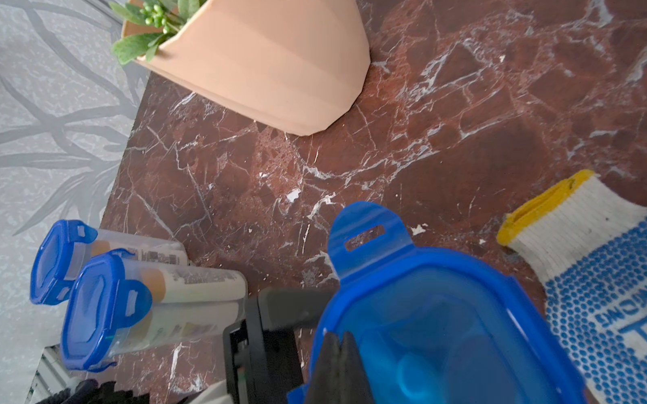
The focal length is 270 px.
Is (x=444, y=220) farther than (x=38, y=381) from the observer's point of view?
No

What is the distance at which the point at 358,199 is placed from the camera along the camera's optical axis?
0.290 m

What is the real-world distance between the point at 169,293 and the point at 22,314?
1.966 ft

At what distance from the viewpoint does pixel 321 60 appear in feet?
0.798

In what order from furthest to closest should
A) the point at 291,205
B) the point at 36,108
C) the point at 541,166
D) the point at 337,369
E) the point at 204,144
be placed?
the point at 36,108, the point at 204,144, the point at 291,205, the point at 541,166, the point at 337,369

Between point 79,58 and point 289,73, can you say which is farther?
point 79,58

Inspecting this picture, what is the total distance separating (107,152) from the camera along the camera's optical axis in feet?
2.282

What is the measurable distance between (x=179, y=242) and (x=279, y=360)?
356mm

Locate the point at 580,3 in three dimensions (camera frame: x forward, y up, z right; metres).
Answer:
(0.212, 0.156, 0.218)

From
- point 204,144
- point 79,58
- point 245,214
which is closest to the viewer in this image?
point 245,214

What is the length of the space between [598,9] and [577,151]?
11.6cm

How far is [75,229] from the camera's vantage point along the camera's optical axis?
0.321 meters

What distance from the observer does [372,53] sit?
0.323 meters

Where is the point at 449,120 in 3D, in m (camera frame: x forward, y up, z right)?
(0.254, 0.074, 0.122)

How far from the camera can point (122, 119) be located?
28.13 inches

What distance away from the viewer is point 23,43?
1.864 feet

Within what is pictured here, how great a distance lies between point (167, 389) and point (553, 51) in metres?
0.563

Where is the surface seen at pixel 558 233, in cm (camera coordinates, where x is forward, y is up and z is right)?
(18.4, -2.0, 16.5)

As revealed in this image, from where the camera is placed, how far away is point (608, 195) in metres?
0.172

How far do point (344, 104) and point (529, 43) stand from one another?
0.179 m

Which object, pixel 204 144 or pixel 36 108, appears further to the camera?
pixel 36 108

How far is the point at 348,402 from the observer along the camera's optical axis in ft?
0.219

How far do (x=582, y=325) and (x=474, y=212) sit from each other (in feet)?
0.308
